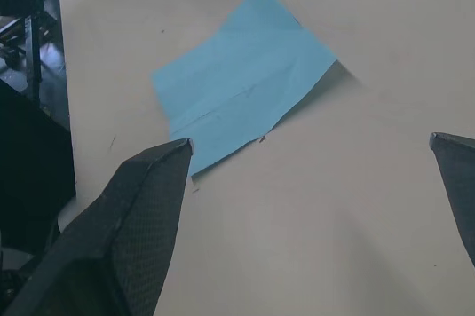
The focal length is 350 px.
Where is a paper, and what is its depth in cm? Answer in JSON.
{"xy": [224, 94], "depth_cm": 28.8}
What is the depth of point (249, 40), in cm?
31.6
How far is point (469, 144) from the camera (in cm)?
8.2
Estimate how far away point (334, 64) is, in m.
0.265
